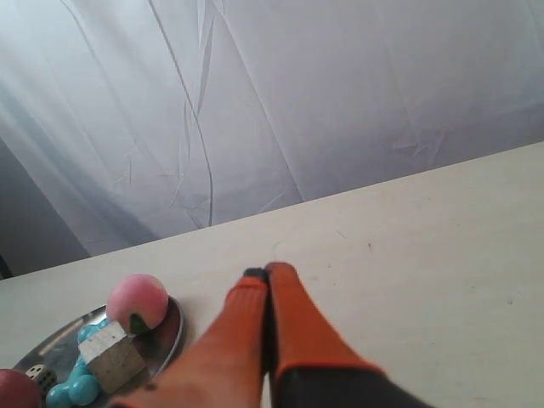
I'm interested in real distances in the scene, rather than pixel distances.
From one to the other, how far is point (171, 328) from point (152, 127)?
1.593ft

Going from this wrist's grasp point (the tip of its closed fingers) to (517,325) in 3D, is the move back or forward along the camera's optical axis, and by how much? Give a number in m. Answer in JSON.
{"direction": "forward", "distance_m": 0.229}

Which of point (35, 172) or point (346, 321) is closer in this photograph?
point (346, 321)

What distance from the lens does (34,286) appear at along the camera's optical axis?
34.17 inches

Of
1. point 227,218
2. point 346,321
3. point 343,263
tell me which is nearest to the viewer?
point 346,321

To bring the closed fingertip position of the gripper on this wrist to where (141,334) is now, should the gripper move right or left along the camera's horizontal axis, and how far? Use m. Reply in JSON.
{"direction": "left", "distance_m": 0.165}

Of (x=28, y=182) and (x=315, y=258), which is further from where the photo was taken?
(x=28, y=182)

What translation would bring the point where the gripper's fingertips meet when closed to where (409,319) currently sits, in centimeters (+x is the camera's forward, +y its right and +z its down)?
(28.1, 13.2, 9.4)

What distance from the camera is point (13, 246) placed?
1.186 meters

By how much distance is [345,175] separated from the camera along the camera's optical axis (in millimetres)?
826

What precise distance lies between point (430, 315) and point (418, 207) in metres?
0.209

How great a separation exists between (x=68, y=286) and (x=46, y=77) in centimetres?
43.2

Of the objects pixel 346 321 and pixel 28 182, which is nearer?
pixel 346 321

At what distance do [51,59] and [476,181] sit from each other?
0.819 m

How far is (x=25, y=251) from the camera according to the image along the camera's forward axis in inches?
46.52

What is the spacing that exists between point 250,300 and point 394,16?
0.679 metres

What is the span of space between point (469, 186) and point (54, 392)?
0.562 m

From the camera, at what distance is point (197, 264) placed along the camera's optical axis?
0.674 metres

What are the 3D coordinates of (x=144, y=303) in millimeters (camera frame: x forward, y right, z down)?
(529, -158, 147)

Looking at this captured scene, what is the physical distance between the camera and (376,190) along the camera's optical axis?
2.195ft

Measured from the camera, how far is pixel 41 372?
19.79 inches

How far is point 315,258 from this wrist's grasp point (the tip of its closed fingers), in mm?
445

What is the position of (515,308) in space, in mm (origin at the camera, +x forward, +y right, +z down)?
(365, 211, 106)

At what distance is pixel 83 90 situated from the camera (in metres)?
0.877

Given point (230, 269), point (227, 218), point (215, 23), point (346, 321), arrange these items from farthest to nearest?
point (227, 218), point (215, 23), point (230, 269), point (346, 321)

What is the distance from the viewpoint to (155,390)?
0.062 meters

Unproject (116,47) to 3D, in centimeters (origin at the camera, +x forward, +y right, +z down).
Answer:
(81.1, -29.7, -26.8)
